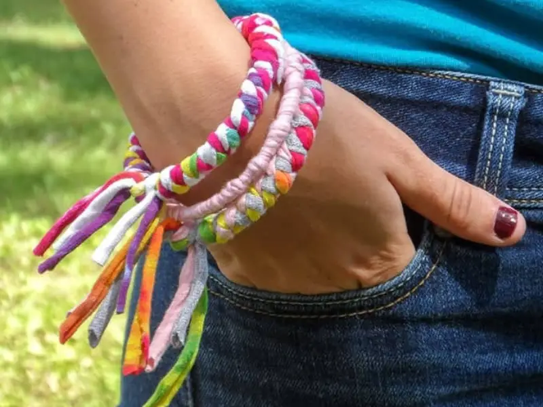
please estimate depth for the fabric tassel at (144, 309)
approx. 19.2 in
How far is the jeans pocket at (341, 298) to the belt loop at (499, 135)?
approx. 4.3 in
Give the depth of the belt loop relative to the camera.
approx. 20.7 in
From the camera, how far is the spot at (387, 215)?
approx. 20.1 in
